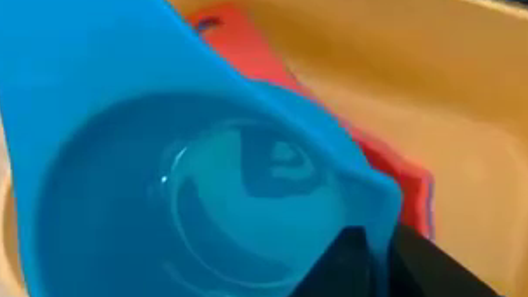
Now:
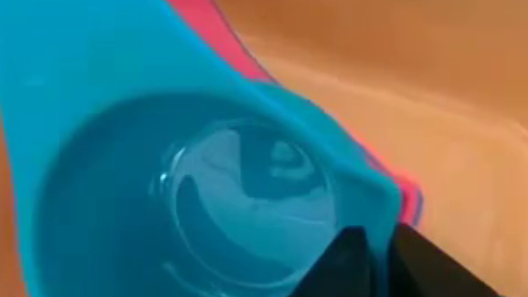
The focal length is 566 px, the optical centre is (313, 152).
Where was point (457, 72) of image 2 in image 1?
[458, 92]
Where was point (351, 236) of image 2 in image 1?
on the gripper
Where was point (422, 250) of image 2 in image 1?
on the gripper
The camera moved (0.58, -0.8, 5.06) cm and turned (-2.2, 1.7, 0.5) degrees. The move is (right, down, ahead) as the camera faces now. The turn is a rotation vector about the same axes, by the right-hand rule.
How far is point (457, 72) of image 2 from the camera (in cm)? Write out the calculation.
Same point in image 1: (458, 92)
Lens distortion: small
Without the rotation = (458, 92) rotated by (2.2, -1.7, -0.5) degrees = (440, 69)
Disparity in x = 440 − 457 = -17 px
Pixels from centre = 440 − 313 = 127 px
Depth = (focal length × move right − pixels from centre × move ahead) ÷ disparity = (566 × 0.58 − 127 × 5.06) ÷ (-17) = (328.28 − 642.62) ÷ (-17) = -314.34 ÷ (-17) = 18.5 cm
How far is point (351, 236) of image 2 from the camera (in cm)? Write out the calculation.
Same point in image 1: it moves with the camera, so can't triangulate
Depth by eye ≈ 9.9 cm
